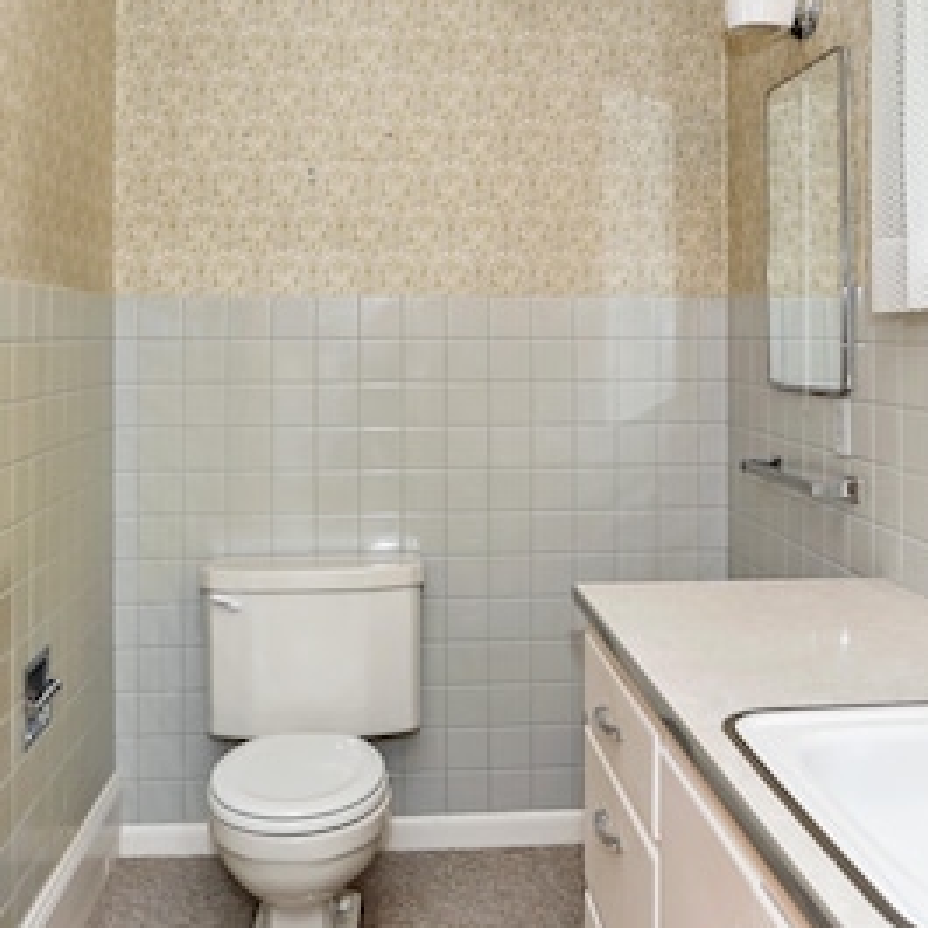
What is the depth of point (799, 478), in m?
1.984
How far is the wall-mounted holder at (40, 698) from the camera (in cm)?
197.3
